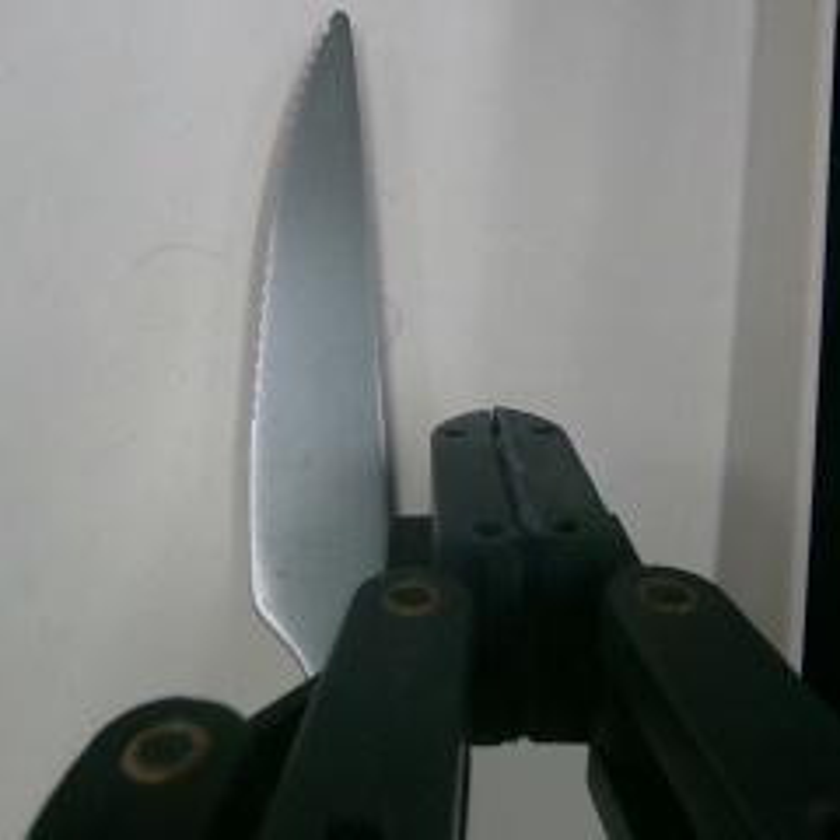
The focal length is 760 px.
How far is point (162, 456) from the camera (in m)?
0.120
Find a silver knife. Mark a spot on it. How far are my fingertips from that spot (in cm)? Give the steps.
Where the fingertips would meet: pixel (495, 471), depth ≈ 11.4 cm
Silver knife: pixel (320, 470), depth ≈ 10.7 cm
Ahead = object depth − fingertip depth = 10.7 − 11.4 = -0.7 cm
Right of the fingertips ≈ -2.5 cm
Down from the fingertips ≈ 0.0 cm
Straight-line distance = √(ahead² + right² + down²) = √((-0.7)² + (-2.5)² + 0.0²) = 2.6 cm
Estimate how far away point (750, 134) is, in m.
0.142
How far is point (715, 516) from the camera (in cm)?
12.8
